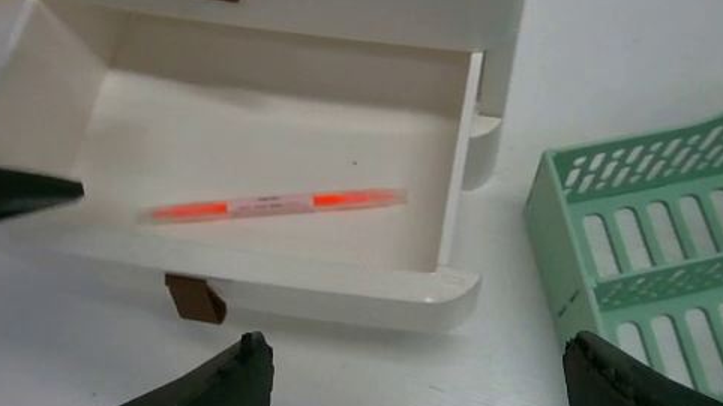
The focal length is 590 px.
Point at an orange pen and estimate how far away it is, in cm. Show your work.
Pixel: (275, 204)
Edge pixels: (142, 215), (406, 196)
Size in the image = √((406 − 142)² + (215 − 196)²) = 265 px
Real size ≈ 15.1 cm
Depth = focal length × real size ÷ size in the image = 590 × 15.1 ÷ 265 = 33.6 cm
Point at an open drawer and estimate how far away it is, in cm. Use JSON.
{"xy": [314, 285], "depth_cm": 25.3}
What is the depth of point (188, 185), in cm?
33.9
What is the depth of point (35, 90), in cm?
30.9
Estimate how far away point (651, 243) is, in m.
0.405
